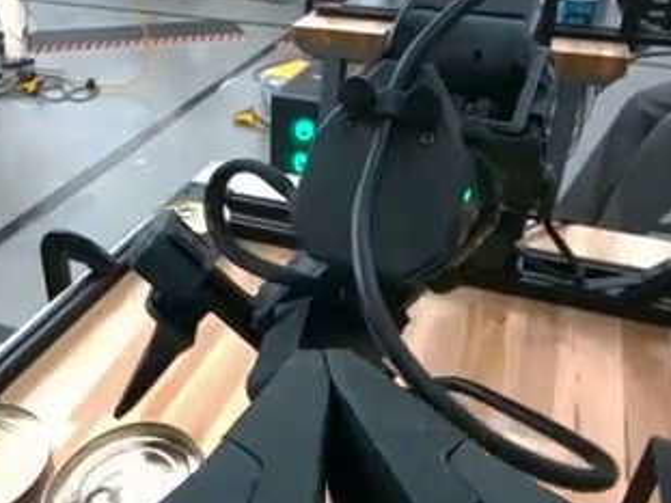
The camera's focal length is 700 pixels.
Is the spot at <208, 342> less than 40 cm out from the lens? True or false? false
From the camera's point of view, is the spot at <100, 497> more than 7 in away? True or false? true
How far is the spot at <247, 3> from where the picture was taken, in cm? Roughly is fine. about 579 cm
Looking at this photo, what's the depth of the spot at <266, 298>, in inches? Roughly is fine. about 14 in
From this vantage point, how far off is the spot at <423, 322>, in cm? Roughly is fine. about 71 cm
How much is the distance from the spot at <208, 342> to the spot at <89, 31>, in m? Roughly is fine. about 4.94 m
